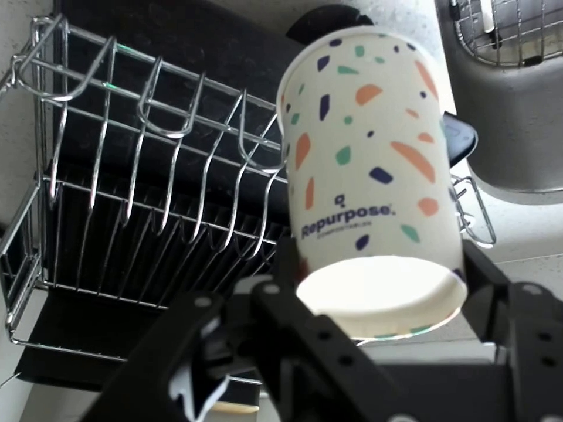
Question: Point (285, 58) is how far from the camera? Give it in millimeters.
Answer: 282

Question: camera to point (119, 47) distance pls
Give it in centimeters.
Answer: 24.6

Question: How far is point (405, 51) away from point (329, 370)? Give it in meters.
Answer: 0.133

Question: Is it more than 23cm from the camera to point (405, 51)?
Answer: no

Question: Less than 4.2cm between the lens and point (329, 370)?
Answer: no

